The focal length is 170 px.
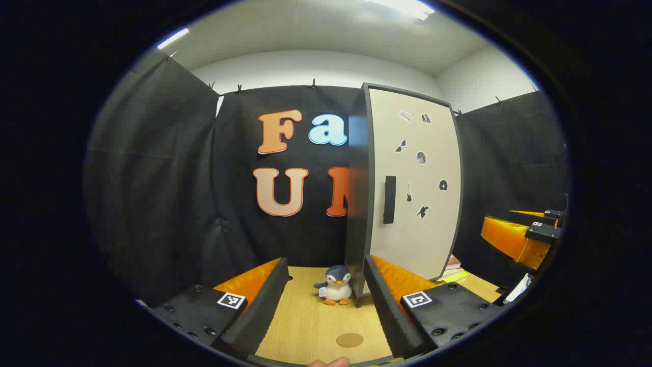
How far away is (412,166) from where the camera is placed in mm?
437

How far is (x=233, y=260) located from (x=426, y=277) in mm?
1081

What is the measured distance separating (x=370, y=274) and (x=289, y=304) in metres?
0.662

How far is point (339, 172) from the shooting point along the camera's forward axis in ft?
2.944

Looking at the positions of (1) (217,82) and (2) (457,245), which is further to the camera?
(1) (217,82)

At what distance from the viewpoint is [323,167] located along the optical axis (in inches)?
35.99

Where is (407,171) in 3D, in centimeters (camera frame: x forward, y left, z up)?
(43.6, -24.6, 5.0)

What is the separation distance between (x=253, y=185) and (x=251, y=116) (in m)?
0.529

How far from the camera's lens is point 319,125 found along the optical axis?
37.23 inches

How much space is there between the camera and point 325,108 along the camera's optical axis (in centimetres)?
95.8

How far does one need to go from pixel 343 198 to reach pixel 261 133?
67.3 cm

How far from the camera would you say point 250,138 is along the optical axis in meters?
0.916

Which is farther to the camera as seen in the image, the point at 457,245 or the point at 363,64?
the point at 363,64

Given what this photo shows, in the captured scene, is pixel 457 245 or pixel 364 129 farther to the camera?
pixel 457 245

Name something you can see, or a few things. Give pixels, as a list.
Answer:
- coaster (349, 339)

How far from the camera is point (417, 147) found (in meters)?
0.437

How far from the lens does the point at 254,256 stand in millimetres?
944

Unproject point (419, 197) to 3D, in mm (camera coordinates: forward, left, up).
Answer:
(439, -293, -39)
